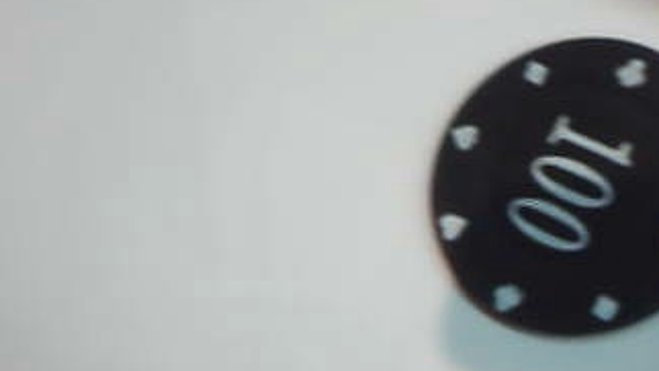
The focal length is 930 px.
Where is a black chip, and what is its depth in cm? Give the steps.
Pixel: (584, 181)
Endpoints: (519, 58), (647, 314)
Apparent size = √((647 − 519)² + (314 − 58)²) = 286 px
True size ≈ 3.8 cm
Depth = focal length × true size / apparent size = 930 × 3.8 / 286 = 12.4 cm
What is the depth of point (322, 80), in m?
0.136
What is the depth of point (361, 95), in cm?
13.3
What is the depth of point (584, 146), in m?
0.118
